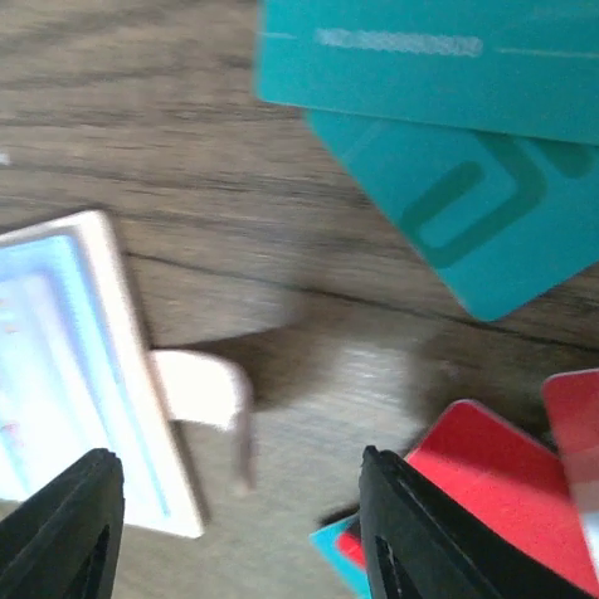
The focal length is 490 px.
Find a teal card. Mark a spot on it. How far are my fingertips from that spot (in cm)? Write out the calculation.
Where the fingertips would meet: pixel (242, 479), depth ≈ 9.5 cm
Teal card: pixel (509, 214), depth ≈ 8.5 cm
Ahead = object depth − fingertip depth = 8.5 − 9.5 = -1.0 cm
Right of the fingertips ≈ 4.6 cm
Down from the fingertips ≈ -5.0 cm
Straight-line distance = √(ahead² + right² + down²) = √((-1.0)² + 4.6² + (-5.0)²) = 6.9 cm
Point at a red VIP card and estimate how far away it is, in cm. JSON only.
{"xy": [593, 405], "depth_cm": 8.4}
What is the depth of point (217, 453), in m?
0.141
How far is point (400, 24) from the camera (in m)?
0.083
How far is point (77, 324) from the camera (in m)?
0.142
